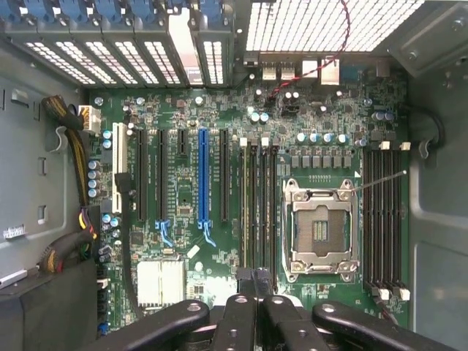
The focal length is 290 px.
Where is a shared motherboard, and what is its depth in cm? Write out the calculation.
Location: (246, 173)
Edge pixels: (92, 200), (408, 195)
Size in the image = √((408 - 92)² + (200 - 195)²) = 316 px
True size ≈ 32.1 cm
Distance = focal length × true size / size in the image = 290 × 32.1 / 316 = 29.5 cm
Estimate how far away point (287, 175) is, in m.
0.291
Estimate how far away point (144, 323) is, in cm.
8.6
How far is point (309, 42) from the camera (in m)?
0.239
